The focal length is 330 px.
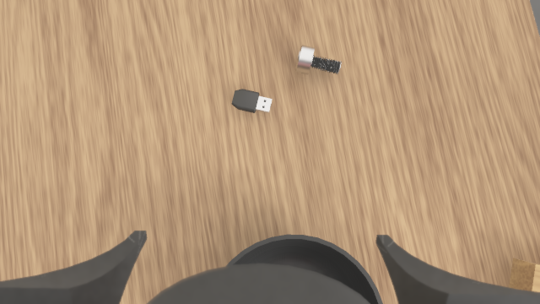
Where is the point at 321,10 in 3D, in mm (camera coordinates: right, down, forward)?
(47, -128, 297)

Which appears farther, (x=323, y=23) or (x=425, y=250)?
(x=323, y=23)

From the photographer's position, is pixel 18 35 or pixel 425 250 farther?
pixel 18 35

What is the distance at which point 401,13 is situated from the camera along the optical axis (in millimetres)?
297

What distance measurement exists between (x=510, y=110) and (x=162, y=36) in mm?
315

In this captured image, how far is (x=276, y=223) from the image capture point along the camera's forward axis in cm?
27.7

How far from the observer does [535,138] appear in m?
0.283

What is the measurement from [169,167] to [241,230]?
83mm

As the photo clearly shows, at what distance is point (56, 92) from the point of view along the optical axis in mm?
290

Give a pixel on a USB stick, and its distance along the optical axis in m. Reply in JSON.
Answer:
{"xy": [251, 101], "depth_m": 0.280}

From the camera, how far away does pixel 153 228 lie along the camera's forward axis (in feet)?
0.908

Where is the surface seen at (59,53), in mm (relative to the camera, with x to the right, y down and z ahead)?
(-189, -88, 294)

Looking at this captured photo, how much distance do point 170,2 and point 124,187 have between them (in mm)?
171

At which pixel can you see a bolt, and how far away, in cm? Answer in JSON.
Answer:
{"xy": [310, 60], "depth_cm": 26.9}

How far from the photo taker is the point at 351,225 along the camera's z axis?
0.906 ft

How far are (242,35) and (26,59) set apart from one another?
19.5 centimetres

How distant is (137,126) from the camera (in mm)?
286

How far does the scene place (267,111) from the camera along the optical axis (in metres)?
0.281
